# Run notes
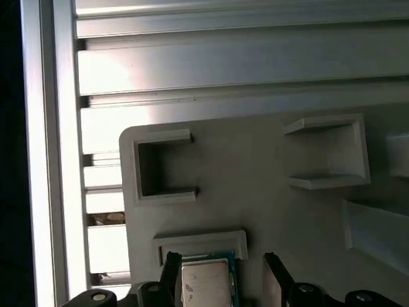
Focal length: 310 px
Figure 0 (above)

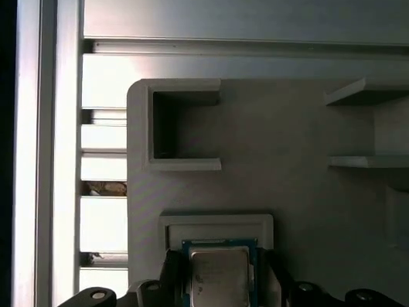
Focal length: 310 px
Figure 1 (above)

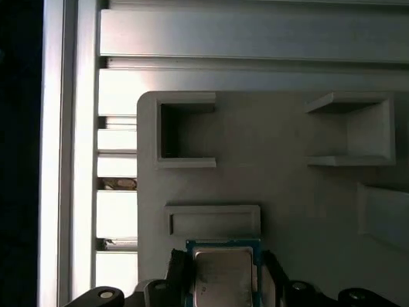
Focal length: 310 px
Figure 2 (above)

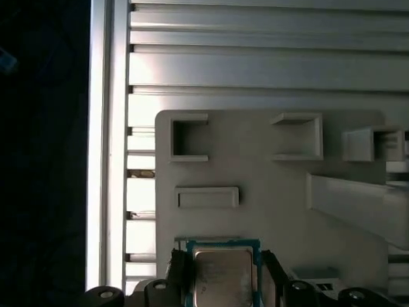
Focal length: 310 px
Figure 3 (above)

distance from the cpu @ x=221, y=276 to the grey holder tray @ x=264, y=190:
0.15 m
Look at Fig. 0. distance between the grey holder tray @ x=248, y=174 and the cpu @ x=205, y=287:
0.07 m
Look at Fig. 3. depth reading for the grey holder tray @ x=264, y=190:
0.29 m
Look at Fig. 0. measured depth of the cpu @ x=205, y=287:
0.19 m
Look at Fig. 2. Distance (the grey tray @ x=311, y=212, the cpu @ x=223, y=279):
0.08 m
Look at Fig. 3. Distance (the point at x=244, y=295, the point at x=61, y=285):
1.19 m
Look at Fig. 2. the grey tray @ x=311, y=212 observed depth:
0.20 m
